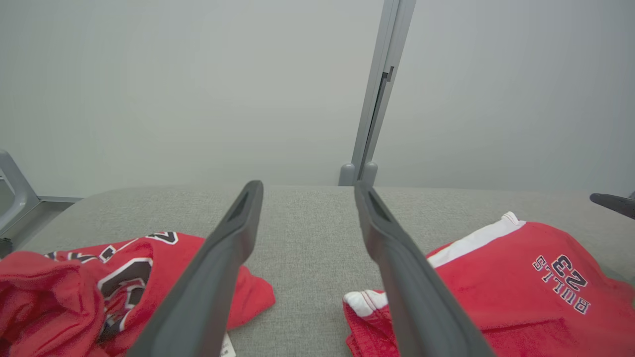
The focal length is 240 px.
- how far is the shorts at <521, 282> from the jersey at <74, 282> in real life
Reply in plain English.
- My estimate is 35.0 centimeters.
- Which object, the jersey at <74, 282> or the spot at <312, 168>, has more distance to the camera? Reply in plain English.
- The spot at <312, 168> sits farther back.
- What is the distance between the grey post at <377, 99> and the spot at <312, 168>, measured point to point? Reply in plain English.
- It comes to 25.3 centimeters.
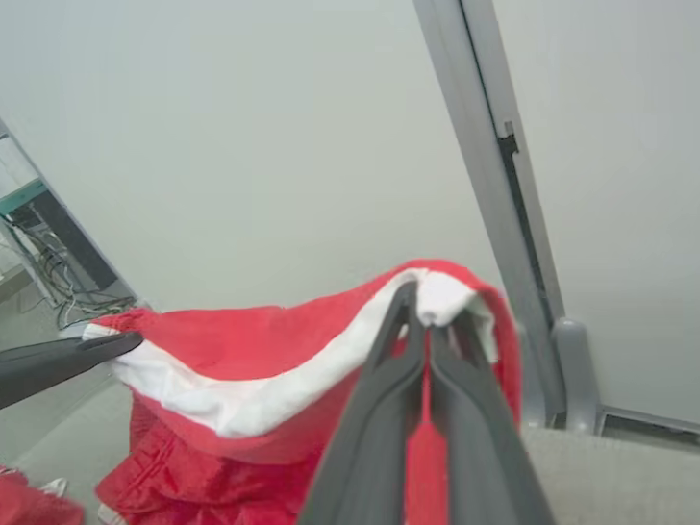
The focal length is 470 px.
- how far is the spot at <562, 470> from the spot at <549, 115> in real life
Reply in plain English.
- My estimate is 30.9 centimeters.
- Which object, the spot at <120, 226> or the spot at <549, 115>, has more distance to the camera? Reply in plain English.
- The spot at <120, 226> sits farther back.
- What is the distance between the spot at <341, 178> and the spot at <120, 226>, measured point to point? Reply in plain English.
- It comes to 67.0 centimeters.
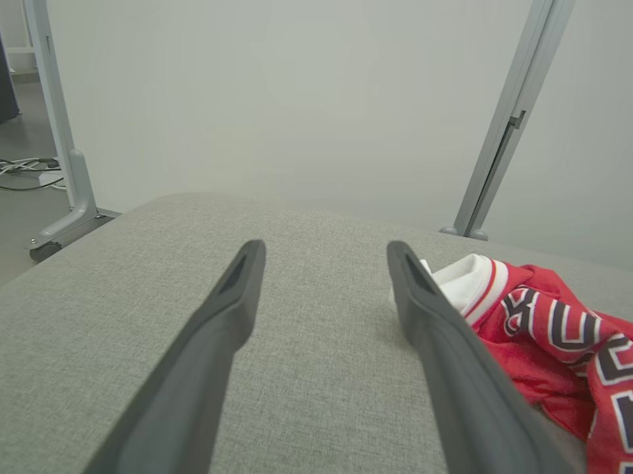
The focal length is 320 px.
- how far is the garment at <574, 336> from the spot at <3, 145> in real life
Reply in plain English.
- My estimate is 209.0 centimeters.
- Which object, the spot at <3, 145> or the garment at <574, 336>, has more distance to the camera? Reply in plain English.
- The spot at <3, 145> sits farther back.
- What is the distance between the spot at <421, 124> and the spot at <407, 401>, measured point to point? Reply in plain English.
- It comes to 55.0 centimeters.
